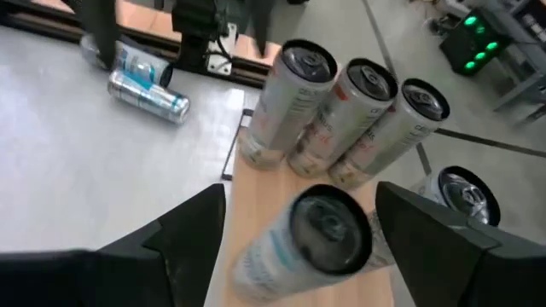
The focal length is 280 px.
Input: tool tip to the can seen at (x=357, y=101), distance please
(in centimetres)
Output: 16.8 centimeters
